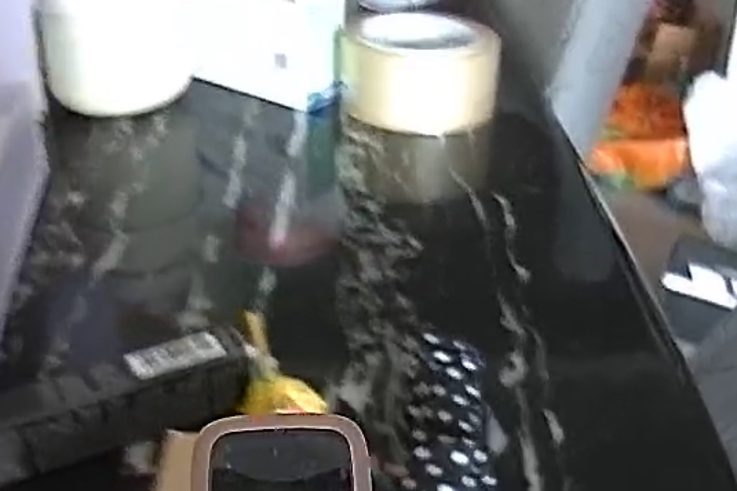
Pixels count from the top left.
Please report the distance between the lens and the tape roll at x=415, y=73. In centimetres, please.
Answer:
48.9 cm.
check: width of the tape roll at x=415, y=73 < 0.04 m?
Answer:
No.
